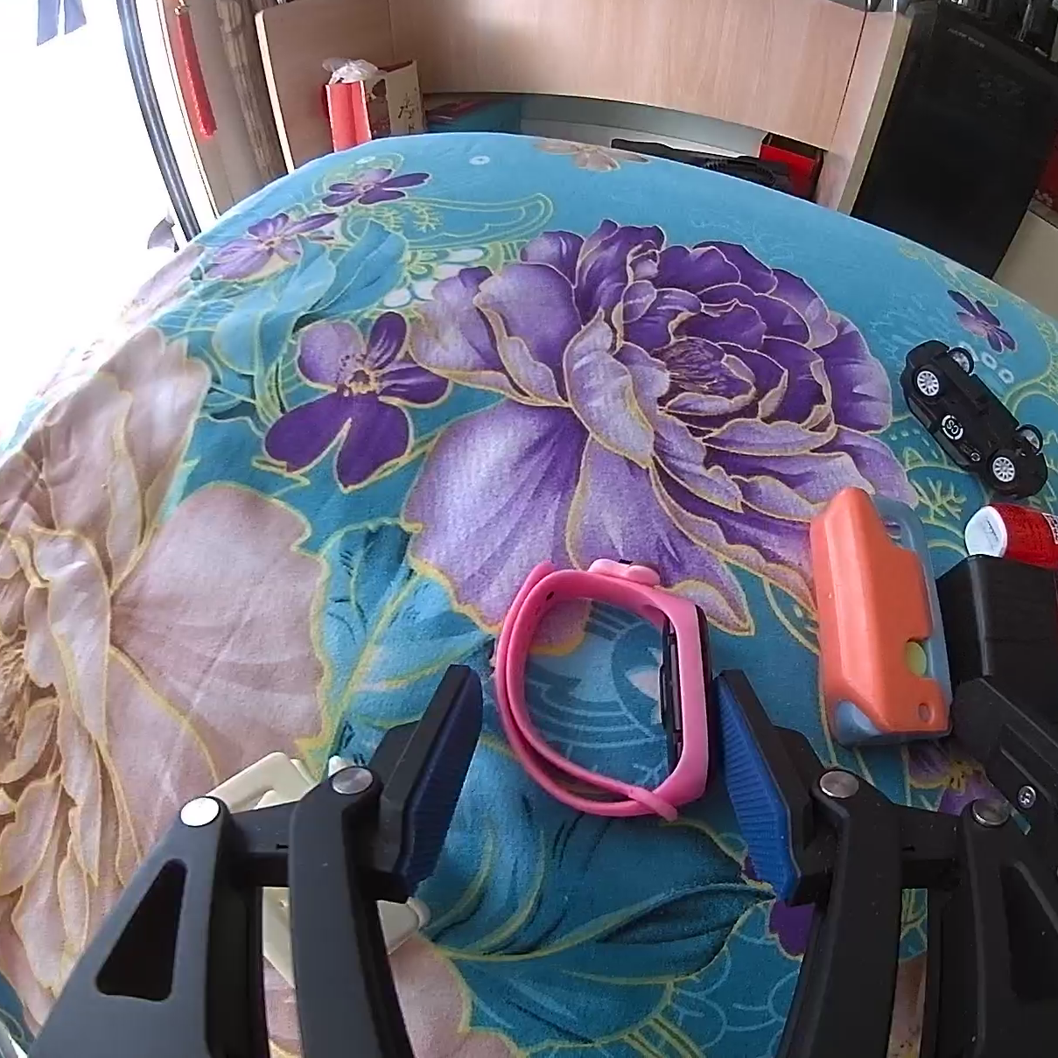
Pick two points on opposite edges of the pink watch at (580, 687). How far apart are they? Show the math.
True size ≈ 4.9 cm
Opposite edges: (496, 685), (708, 691)
Size in the image = sqrt((708 - 496)^2 + (691 - 685)^2) = 212 px
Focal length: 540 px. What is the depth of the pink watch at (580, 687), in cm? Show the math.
Distance from the camera = focal length * true size / size in the image = 540 * 4.9 / 212 = 12.5 cm
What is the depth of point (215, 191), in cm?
86.8
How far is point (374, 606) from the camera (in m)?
0.136
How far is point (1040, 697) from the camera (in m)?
0.108
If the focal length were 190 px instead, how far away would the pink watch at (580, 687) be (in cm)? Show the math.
Distance from the camera = focal length * true size / size in the image = 190 * 4.9 / 212 = 4.4 cm
